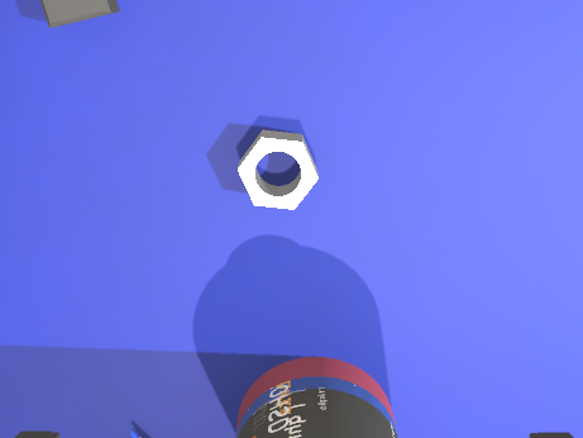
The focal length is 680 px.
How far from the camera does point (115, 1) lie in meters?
0.238

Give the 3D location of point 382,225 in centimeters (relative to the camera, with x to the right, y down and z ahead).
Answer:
(3.6, 0.3, 26.9)

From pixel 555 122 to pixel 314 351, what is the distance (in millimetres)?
131

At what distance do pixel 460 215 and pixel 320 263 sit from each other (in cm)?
5.8

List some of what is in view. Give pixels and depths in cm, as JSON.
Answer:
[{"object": "nut", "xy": [272, 191], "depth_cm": 25.5}]

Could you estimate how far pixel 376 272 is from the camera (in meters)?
0.275

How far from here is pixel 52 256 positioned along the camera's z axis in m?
0.272

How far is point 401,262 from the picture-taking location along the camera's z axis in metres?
0.274

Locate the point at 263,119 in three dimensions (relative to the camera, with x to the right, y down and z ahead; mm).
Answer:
(-10, -37, 255)

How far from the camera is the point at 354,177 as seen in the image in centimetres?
26.2

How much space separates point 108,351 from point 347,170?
12.5 centimetres

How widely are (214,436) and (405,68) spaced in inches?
6.86

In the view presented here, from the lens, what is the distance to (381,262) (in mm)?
274

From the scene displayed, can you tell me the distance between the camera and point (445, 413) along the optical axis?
0.297 meters

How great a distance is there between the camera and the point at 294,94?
0.252 meters
